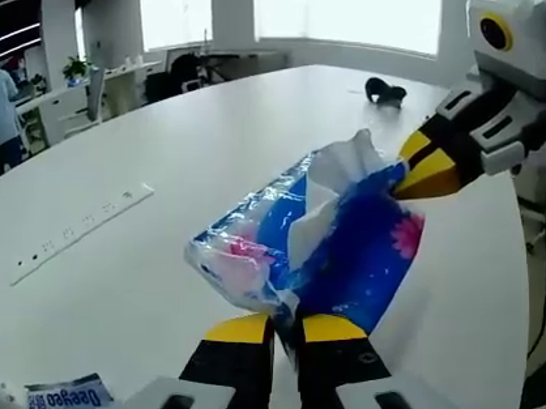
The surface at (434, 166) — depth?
approximately 15.4 centimeters
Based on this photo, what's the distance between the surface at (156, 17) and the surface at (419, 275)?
approximately 438.8 centimeters
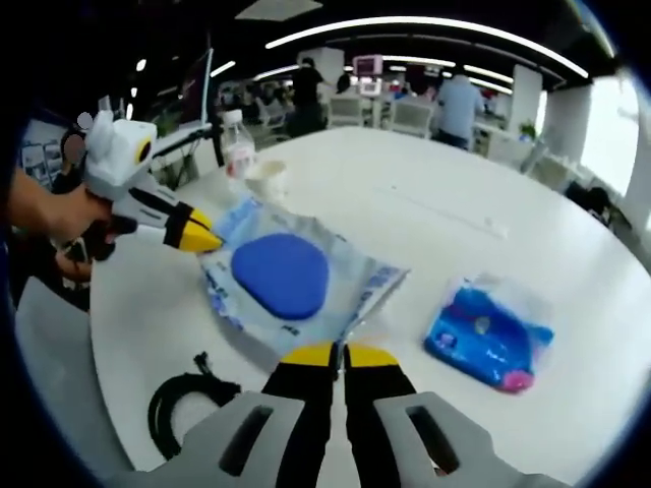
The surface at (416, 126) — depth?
approximately 205.0 centimeters
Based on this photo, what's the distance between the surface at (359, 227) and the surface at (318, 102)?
approximately 348.6 centimeters
